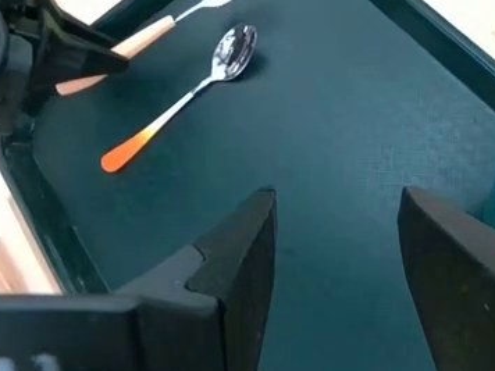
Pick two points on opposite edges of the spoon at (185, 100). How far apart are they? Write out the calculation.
Real size ≈ 17.0 cm
Edge pixels: (114, 172), (255, 31)
Size in pixels = √((255 − 114)² + (172 − 31)²) = 199 px
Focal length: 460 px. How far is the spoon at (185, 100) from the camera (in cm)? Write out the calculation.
Distance = focal length × real size / size in pixels = 460 × 17.0 / 199 = 39.3 cm
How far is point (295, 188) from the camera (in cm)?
35.1
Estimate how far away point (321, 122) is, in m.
0.364
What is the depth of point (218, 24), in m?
0.414
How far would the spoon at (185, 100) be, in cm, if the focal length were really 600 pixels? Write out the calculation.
Distance = focal length × real size / size in pixels = 600 × 17.0 / 199 = 51.3 cm
